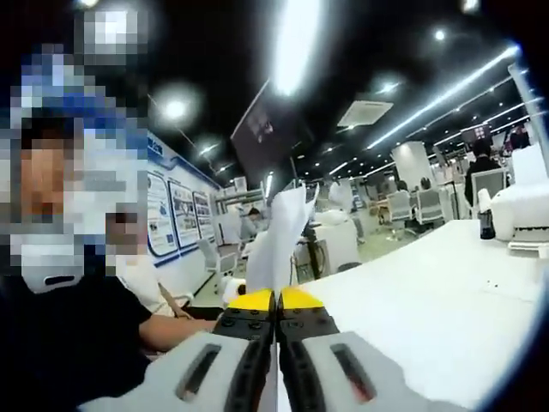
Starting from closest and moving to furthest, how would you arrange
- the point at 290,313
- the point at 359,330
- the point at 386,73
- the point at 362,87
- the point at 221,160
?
the point at 290,313 → the point at 359,330 → the point at 386,73 → the point at 362,87 → the point at 221,160

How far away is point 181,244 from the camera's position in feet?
8.27

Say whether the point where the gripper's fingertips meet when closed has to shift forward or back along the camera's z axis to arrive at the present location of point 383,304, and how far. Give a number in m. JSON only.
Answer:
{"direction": "forward", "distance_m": 0.193}

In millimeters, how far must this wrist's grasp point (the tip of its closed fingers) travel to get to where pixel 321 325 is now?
58

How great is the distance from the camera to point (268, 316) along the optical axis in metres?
0.08

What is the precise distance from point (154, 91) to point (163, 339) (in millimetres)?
2717

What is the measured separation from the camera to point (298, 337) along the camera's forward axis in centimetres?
6.3

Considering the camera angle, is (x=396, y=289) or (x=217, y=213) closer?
(x=396, y=289)

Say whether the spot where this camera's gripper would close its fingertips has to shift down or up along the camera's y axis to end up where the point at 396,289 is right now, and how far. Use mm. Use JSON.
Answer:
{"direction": "down", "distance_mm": 155}

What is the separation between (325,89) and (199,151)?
2861mm

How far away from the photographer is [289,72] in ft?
5.51

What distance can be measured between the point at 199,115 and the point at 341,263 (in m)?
3.02

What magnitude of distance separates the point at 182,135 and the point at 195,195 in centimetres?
128.5

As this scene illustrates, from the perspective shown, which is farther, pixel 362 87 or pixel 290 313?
pixel 362 87

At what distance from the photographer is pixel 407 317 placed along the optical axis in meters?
0.24

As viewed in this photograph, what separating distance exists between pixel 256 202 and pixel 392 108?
13.576 feet

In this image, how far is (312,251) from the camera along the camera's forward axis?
0.91 metres

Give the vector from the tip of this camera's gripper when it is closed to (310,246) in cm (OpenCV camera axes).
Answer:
(17.0, 14.0, 77.0)

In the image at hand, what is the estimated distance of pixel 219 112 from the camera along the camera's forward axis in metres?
2.59

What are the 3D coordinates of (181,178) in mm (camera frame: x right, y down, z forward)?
(-1754, -570, 3018)

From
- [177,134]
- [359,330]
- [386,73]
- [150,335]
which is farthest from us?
[177,134]

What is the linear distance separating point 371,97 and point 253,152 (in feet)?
8.72

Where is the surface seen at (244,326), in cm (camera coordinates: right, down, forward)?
(-1.4, 5.5, 7.0)

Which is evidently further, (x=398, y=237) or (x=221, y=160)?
(x=221, y=160)

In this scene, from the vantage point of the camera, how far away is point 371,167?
14.655 ft

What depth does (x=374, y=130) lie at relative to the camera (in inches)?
147.62

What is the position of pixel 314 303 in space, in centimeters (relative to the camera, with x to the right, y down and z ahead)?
(2.2, 5.4, 9.2)
